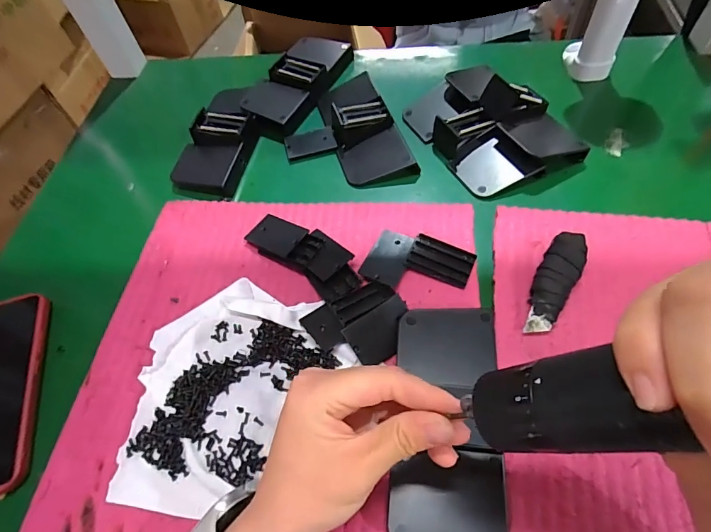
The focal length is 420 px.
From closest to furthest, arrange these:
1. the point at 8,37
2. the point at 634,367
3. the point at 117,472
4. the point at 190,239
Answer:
the point at 634,367 → the point at 117,472 → the point at 190,239 → the point at 8,37

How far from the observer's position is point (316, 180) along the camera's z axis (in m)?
0.443

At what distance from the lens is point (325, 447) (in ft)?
0.663

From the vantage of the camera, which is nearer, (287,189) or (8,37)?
(287,189)

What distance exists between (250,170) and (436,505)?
0.365 m

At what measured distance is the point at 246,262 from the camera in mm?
387

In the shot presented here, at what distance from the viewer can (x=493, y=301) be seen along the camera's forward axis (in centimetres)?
34.2

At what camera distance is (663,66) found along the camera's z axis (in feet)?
1.707

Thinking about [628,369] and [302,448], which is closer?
[628,369]

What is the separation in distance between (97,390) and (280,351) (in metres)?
0.149

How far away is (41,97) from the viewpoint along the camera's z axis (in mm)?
1268

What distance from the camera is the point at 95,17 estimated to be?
1.660 feet

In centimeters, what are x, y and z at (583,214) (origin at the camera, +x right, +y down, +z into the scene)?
(20.8, -4.7, 38.0)

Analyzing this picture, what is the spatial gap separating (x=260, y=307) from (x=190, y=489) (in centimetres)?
13.7

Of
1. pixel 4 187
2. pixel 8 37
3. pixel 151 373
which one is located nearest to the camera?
pixel 151 373

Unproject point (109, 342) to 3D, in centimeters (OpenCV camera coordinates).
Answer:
(-20.7, 6.4, 35.2)

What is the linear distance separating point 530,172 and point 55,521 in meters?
0.468

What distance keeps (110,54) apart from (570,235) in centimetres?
58.7

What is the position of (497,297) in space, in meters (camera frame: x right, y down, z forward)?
(0.117, 0.026, 0.343)

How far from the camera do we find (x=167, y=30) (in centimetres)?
177.5

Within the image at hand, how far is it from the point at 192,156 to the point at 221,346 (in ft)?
0.774

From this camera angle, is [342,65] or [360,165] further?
[342,65]

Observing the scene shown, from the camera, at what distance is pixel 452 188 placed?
418mm
